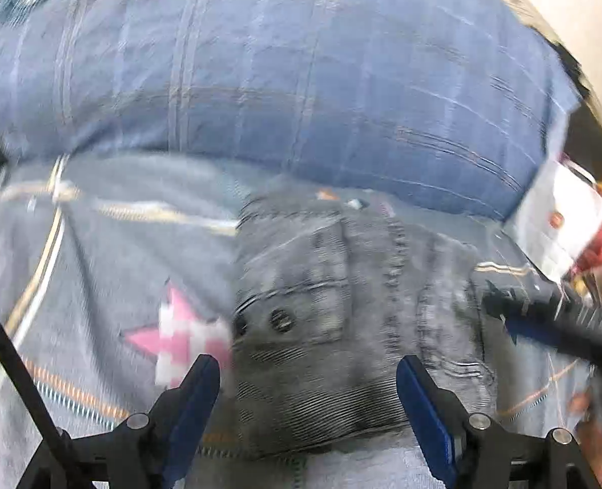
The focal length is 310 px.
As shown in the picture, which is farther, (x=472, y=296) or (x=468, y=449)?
(x=472, y=296)

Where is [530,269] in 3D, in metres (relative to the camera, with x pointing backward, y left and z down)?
(-0.461, -0.428, 0.034)

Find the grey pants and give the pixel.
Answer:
[358,317]

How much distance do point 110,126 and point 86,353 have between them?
0.288 metres

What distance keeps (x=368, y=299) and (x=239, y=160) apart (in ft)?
0.937

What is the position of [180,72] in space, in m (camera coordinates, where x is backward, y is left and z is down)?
(-0.309, 0.143, -0.210)

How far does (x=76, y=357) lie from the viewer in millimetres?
156

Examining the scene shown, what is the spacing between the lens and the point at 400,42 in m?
0.359

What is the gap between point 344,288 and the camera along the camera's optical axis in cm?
19.9

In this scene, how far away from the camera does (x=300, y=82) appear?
0.361m

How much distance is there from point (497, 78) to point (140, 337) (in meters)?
0.636

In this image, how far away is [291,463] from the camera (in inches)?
6.39

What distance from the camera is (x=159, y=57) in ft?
0.952

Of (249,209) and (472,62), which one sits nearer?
(249,209)

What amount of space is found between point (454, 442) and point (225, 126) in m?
0.394

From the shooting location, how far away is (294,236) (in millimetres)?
220

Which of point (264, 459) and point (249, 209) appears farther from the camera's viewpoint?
point (249, 209)

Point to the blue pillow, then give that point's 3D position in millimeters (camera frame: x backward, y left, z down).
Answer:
[257,60], at (-330, 53, -229)

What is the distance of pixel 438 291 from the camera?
9.04 inches
